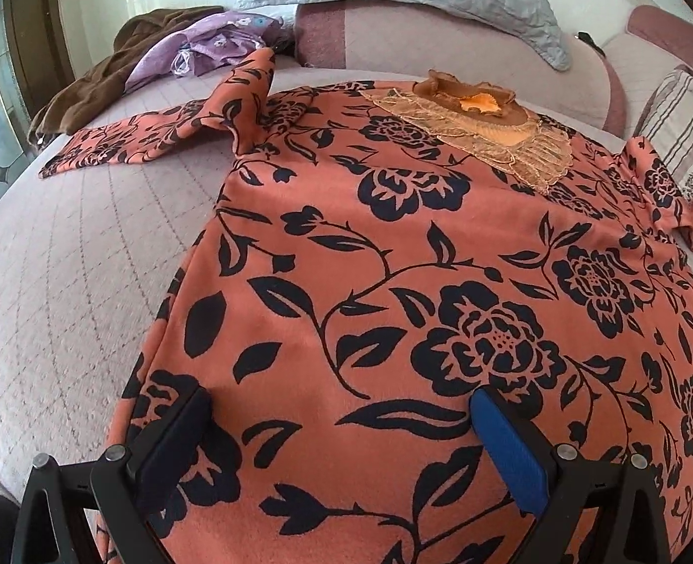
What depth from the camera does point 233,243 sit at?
0.496 feet

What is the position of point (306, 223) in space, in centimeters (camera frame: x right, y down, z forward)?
(-2.2, -3.3, 16.9)

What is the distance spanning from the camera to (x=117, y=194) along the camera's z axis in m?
0.20

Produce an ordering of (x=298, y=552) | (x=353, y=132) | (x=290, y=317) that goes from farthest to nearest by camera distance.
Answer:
(x=353, y=132), (x=290, y=317), (x=298, y=552)

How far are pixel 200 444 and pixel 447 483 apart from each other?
91 mm

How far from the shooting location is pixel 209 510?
77mm

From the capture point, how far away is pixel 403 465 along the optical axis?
3.59 inches

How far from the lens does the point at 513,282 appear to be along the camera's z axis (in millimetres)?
147

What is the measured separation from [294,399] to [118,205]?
0.21 meters

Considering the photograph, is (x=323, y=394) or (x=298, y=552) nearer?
(x=298, y=552)

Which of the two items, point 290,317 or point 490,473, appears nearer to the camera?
point 490,473

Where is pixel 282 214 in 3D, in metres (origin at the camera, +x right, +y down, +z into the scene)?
(-0.037, -0.040, 0.173)

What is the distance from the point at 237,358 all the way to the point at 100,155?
315 millimetres

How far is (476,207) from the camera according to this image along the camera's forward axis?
6.62 inches

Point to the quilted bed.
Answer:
[57,276]

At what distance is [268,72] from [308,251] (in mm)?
215

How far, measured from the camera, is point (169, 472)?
6.5 centimetres

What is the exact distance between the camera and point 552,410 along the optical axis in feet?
0.33
